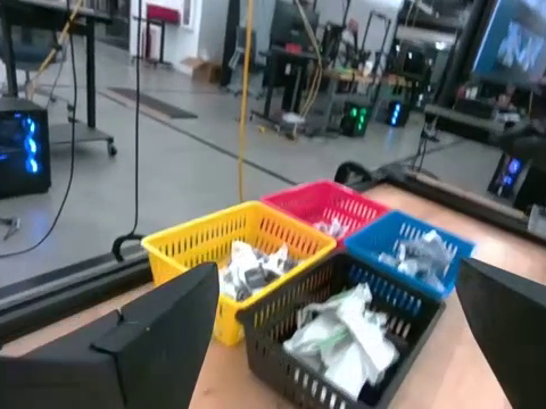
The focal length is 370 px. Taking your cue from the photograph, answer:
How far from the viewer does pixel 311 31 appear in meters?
4.227

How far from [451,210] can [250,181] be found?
7.330ft

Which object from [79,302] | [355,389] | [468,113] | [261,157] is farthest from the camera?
[261,157]

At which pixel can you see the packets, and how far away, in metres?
(338, 331), 0.286 metres

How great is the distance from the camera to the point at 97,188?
7.743 ft

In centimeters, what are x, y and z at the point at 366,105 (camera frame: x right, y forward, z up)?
(120.8, 465.2, 127.6)

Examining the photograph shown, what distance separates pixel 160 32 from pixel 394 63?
3.311 meters

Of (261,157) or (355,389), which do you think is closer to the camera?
(355,389)

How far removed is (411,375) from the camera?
306mm

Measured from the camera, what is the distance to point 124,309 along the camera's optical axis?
0.077 metres

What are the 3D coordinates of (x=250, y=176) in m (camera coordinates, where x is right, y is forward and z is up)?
(-0.169, 2.936, 0.219)

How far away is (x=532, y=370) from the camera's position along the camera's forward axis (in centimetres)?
7.2

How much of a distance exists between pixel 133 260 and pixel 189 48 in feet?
18.693

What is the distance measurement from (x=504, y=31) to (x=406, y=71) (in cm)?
397.2

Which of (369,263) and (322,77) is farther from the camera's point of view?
(322,77)

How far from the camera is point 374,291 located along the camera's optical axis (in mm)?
349

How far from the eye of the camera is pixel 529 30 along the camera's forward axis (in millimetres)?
1127

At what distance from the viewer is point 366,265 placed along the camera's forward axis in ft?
1.164
